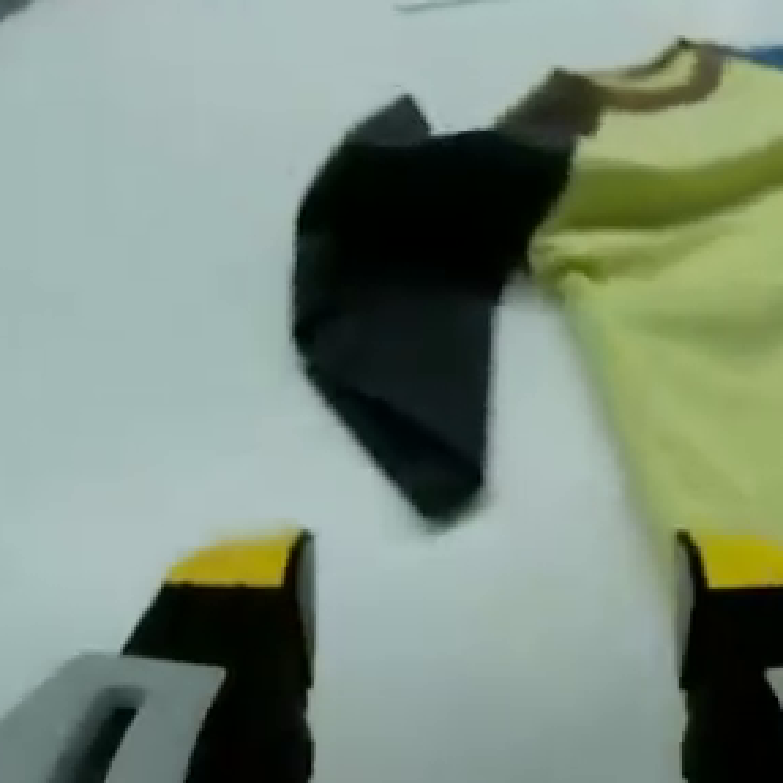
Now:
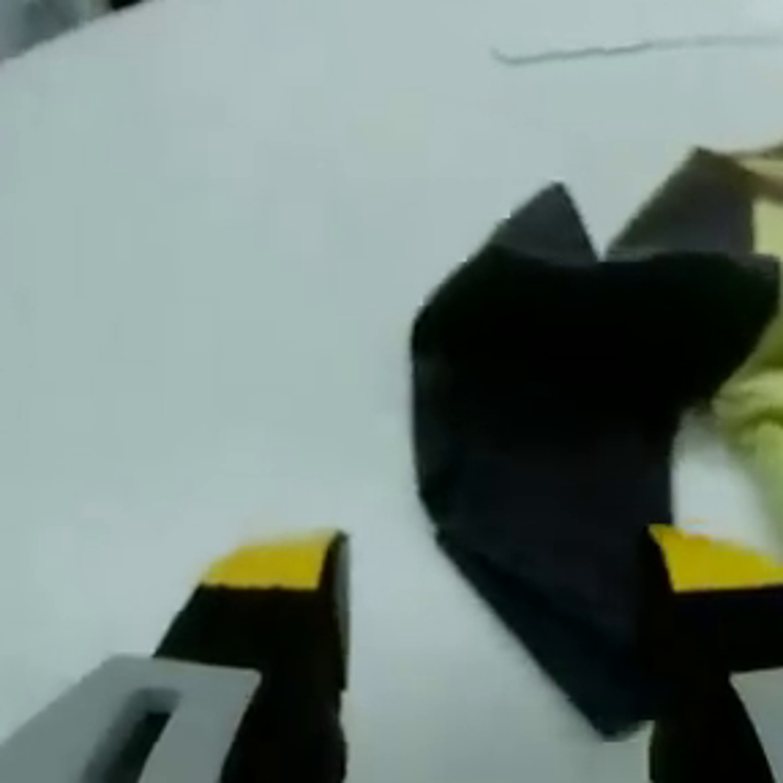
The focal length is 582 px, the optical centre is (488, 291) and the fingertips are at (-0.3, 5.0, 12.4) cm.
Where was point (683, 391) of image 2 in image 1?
[503, 248]
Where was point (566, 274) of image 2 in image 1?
[396, 152]
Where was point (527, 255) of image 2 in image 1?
[375, 145]
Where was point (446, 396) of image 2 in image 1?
[319, 264]
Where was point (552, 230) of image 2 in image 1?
[402, 130]
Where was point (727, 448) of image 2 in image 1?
[543, 296]
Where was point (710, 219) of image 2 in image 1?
[553, 123]
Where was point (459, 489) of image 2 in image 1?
[324, 328]
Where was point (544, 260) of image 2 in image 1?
[386, 147]
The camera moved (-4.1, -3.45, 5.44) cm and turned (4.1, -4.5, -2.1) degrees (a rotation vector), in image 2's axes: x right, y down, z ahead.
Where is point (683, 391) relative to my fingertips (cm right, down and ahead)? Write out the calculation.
Same point in image 1: (503, 248)
Lens distortion: too large to triangulate
Depth ~ 19.0 cm
Right of the camera ~ 6.7 cm
Down from the camera ~ 3.4 cm
From the fingertips = (right, down, depth) - fingertips = (6.7, 3.4, 19.0) - (-0.3, 5.0, 12.4) = (7.0, -1.6, 6.6) cm
Between the fingers? no
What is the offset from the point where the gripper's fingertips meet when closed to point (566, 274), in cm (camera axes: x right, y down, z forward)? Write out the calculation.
Same point in image 1: (396, 152)
Lens distortion: small
With the camera's turn undone = (396, 152) rotated by (-4.1, 4.5, 2.1) degrees = (448, 194)
Parallax in x = 448 - 566 = -118 px
Pixels from centre = 448 - 488 = -40 px
Depth = (focal length * move right - pixels from centre * move ahead) / parallax = (582 * (-4.1) - (-40) * 5.44) / (-118) = (-2386.2 - (-217.6)) / (-118) = -2168.6 / (-118) = 18.4 cm
Right of the camera = (x - centre x) * depth / focal length = (566 - 488) * 18.4 / 582 = 2.5 cm
Down from the camera = (y - centre y) * depth / focal length = (274 - 291) * 18.4 / 582 = -0.5 cm
From the fingertips = (right, down, depth) - fingertips = (2.5, -0.5, 18.4) - (-0.3, 5.0, 12.4) = (2.8, -5.5, 6.0) cm
Between the fingers? no
